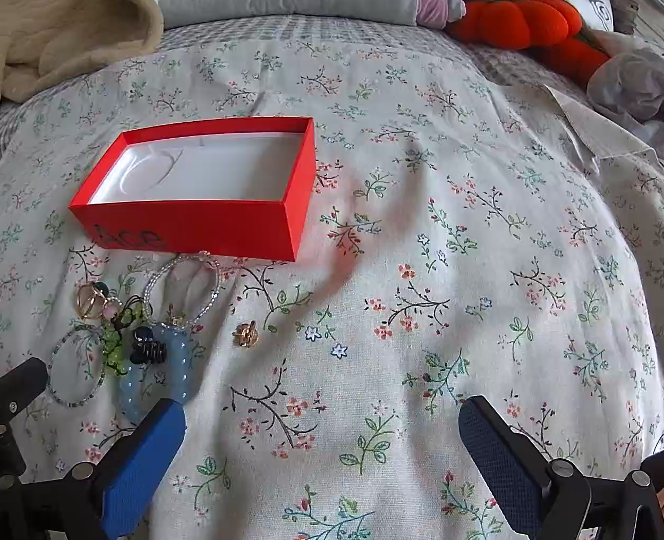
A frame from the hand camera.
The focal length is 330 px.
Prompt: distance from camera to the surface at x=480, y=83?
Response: Approximately 39.6 cm

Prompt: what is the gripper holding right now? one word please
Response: nothing

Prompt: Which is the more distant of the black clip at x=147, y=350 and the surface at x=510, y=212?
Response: The surface at x=510, y=212

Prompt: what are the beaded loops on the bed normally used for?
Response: they're bracelets, normally worn around the wrist as jewelry.

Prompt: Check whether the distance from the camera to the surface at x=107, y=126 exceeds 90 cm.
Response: No

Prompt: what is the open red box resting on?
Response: the red box is resting on a floral-patterned fabric spread over the bed.

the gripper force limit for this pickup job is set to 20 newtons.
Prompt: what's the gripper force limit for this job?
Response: 20 newtons

